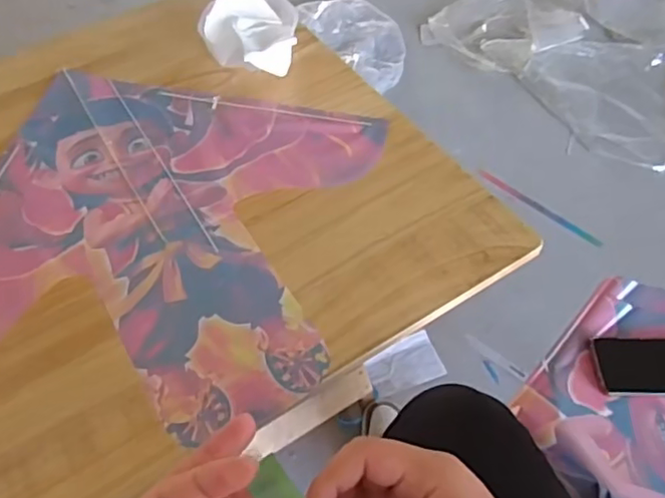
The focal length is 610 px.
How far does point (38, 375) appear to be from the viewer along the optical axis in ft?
2.127

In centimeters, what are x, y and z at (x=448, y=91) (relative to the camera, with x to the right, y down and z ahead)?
(31.3, -42.6, 167.0)

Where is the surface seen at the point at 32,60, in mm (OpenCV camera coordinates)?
(-472, -296, 933)

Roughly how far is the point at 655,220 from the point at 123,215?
1.269 meters

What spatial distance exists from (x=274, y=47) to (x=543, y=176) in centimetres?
94.4

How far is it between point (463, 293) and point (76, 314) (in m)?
0.453

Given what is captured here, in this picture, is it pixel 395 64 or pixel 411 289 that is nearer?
pixel 411 289

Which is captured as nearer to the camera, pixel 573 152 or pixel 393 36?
pixel 573 152

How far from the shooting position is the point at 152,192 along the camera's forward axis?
0.794 m

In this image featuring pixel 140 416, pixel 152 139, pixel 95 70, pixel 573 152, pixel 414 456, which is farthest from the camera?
pixel 573 152

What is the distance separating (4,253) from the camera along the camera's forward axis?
736 millimetres

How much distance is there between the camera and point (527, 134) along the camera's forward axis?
1594 millimetres

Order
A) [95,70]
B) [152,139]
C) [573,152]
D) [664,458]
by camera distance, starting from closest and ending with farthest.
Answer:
[664,458] → [152,139] → [95,70] → [573,152]

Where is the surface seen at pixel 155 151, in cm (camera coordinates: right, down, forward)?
(-24.7, -13.6, 83.7)

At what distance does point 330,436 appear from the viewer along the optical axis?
1127mm

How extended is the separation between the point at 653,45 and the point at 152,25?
1350mm

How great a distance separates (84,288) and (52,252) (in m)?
0.074

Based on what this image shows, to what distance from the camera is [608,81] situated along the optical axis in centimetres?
167.2

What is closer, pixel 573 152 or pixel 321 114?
pixel 321 114

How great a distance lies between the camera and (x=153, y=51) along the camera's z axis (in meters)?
0.963

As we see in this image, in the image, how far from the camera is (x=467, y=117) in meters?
1.668

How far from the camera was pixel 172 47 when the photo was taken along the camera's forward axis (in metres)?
0.966

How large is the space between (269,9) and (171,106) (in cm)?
23.6
